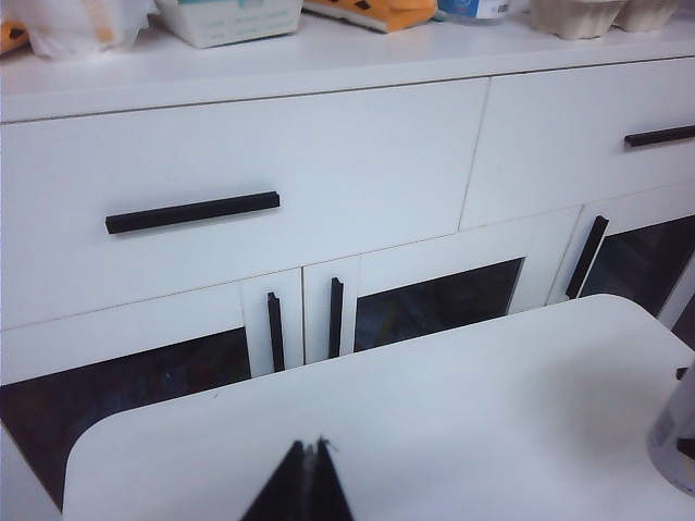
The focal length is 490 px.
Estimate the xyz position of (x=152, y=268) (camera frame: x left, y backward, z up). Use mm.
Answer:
(186, -479, -7)

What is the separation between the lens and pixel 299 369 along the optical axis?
58.0 centimetres

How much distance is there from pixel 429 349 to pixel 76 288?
0.390m

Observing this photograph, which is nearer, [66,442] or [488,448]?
[488,448]

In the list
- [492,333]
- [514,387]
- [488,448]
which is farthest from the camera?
[492,333]

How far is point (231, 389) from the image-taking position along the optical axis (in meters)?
0.554

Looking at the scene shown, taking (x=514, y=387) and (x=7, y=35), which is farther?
(x=514, y=387)

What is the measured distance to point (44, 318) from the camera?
1.533 feet

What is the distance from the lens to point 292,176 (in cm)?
47.6

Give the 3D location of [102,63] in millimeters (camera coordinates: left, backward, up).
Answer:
(203, -416, 163)

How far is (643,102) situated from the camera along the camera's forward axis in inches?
23.48

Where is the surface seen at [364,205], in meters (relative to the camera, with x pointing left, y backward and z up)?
(-0.019, -0.529, 0.060)

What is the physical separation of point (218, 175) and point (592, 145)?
1.488 feet

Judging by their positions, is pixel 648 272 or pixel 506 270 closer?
pixel 506 270

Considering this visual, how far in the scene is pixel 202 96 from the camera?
0.402m

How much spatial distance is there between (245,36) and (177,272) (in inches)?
9.27

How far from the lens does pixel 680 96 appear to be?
615 mm

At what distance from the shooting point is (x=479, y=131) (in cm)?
52.7

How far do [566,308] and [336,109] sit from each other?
1.433 feet

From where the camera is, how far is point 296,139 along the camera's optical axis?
0.454 metres

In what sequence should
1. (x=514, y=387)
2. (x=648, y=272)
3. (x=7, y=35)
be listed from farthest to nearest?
(x=648, y=272), (x=514, y=387), (x=7, y=35)

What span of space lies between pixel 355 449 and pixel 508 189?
1.147ft

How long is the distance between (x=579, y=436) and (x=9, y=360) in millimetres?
578
